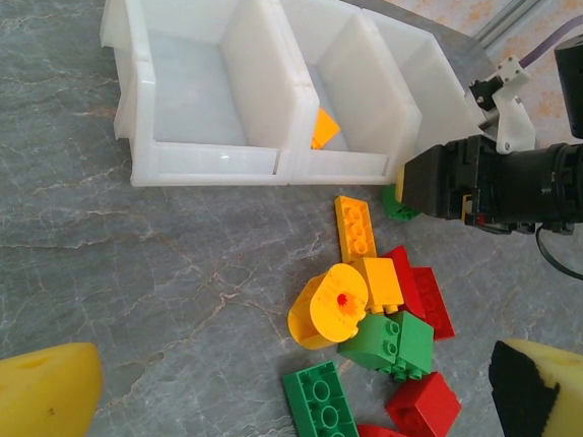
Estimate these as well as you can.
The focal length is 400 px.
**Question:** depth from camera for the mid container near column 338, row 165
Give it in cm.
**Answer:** It's roughly 33.5 cm from the lens.

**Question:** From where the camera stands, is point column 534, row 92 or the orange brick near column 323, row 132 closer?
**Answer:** I'd say the orange brick near column 323, row 132.

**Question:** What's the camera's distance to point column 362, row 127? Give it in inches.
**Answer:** Depth: 15.8 in.

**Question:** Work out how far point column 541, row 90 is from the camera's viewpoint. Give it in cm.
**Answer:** Around 76.1 cm.

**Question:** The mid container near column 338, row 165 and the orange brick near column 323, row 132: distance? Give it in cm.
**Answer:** Close to 4.0 cm.

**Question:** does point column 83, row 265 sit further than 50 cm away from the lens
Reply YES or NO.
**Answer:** NO

